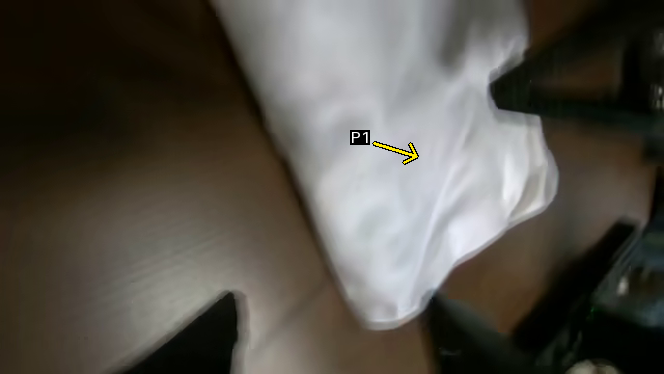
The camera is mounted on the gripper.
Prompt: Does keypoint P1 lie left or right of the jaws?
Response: right

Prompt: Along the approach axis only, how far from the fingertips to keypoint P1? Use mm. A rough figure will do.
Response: 146

